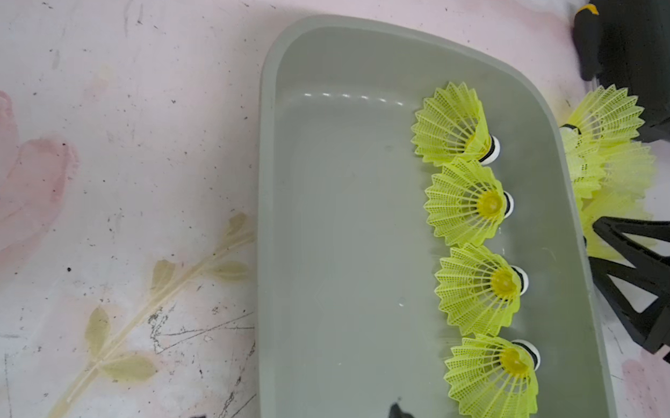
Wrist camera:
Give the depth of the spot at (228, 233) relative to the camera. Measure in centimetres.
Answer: Close to 23.7 cm.
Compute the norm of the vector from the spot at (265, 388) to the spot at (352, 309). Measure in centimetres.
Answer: Close to 10.7 cm.
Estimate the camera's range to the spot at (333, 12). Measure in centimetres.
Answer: Close to 32.9 cm.
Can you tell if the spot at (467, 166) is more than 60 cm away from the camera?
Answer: No
